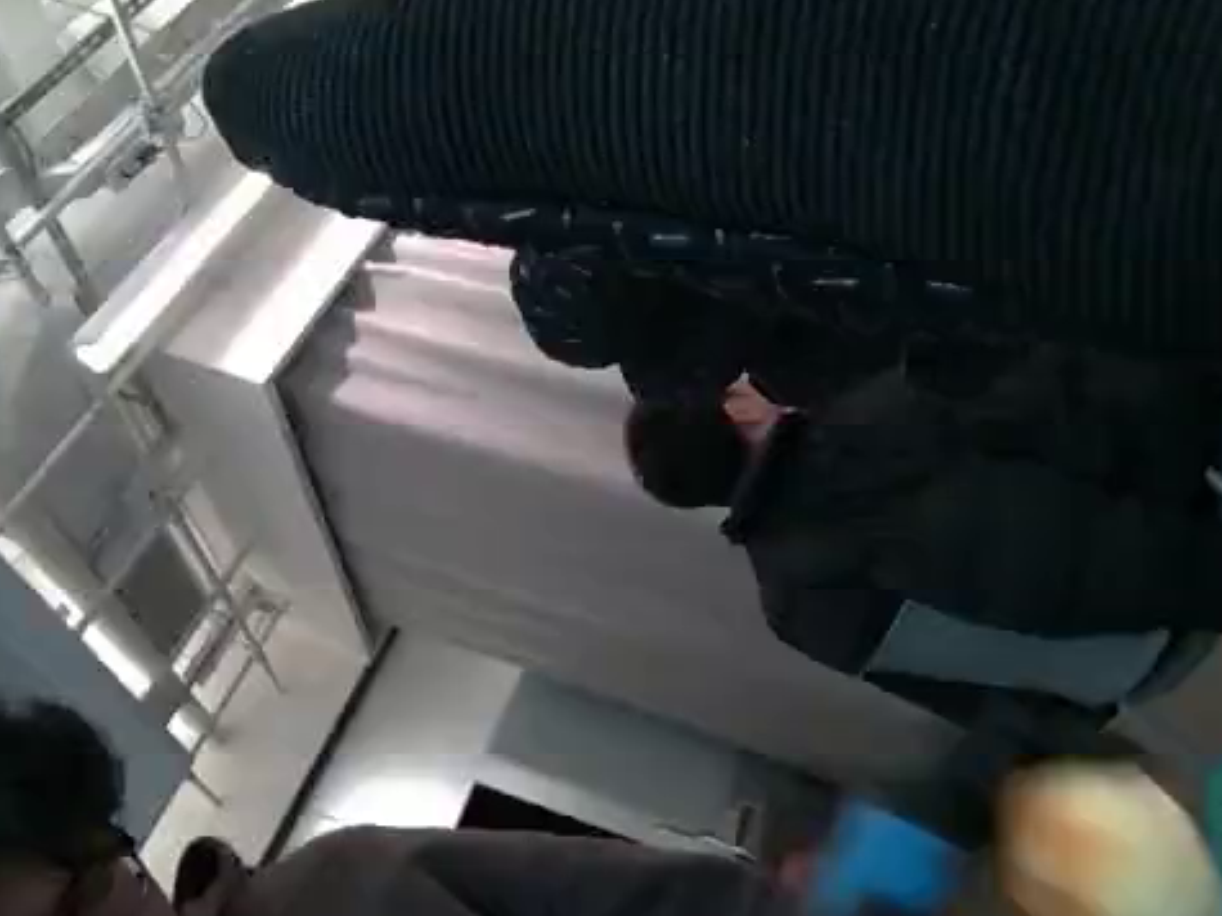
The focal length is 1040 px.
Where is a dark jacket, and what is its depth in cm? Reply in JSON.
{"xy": [1040, 505], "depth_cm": 111.3}
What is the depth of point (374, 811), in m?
4.380
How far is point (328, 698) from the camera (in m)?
4.596
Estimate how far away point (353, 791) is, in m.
4.422
